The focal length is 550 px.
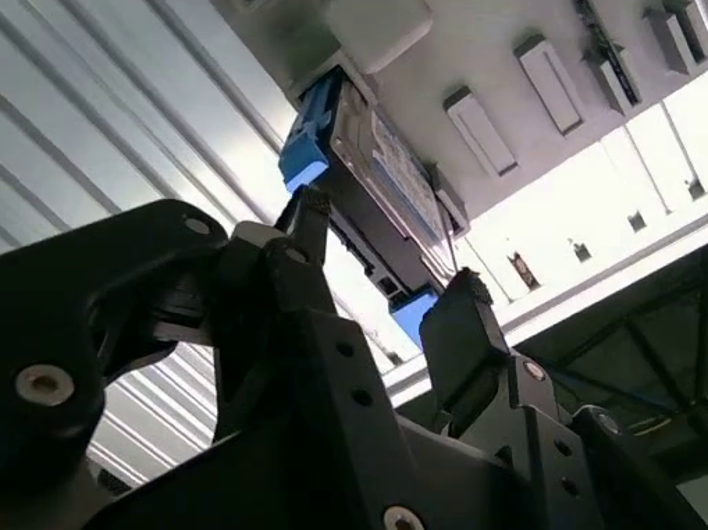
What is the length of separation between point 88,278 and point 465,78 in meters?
0.283

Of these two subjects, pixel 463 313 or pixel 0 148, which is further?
pixel 0 148

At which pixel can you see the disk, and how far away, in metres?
(381, 180), 0.221 metres

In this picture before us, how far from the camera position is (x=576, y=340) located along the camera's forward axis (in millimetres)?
1382

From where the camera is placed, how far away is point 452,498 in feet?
0.253

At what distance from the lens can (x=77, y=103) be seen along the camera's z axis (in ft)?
1.122

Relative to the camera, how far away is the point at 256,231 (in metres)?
0.121

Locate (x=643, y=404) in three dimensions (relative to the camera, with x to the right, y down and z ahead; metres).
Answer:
(0.625, 0.301, 1.176)

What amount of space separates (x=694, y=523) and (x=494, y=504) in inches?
1.57

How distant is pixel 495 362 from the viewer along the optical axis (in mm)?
124

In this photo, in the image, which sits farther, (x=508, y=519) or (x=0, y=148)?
(x=0, y=148)

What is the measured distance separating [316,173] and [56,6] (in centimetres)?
23.2

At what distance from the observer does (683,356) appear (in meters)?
1.389

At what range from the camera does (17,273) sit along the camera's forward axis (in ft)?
0.243

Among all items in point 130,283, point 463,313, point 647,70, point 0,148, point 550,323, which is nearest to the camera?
point 130,283

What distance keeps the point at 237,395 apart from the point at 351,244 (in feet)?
0.392

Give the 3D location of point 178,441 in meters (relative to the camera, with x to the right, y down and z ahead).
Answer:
(-0.159, 0.160, 0.492)

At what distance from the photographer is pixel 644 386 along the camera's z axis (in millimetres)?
1425
